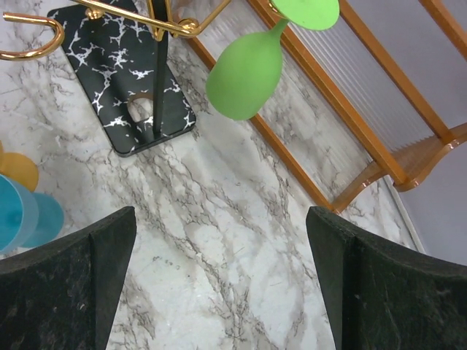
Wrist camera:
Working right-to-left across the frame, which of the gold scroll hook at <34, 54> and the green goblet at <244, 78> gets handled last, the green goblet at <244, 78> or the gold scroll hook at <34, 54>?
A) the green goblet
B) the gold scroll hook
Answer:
B)
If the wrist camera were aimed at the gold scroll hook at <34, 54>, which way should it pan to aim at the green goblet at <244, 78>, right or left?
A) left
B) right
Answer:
B)
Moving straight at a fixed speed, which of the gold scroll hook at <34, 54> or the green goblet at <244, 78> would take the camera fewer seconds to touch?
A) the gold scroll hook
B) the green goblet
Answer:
A)
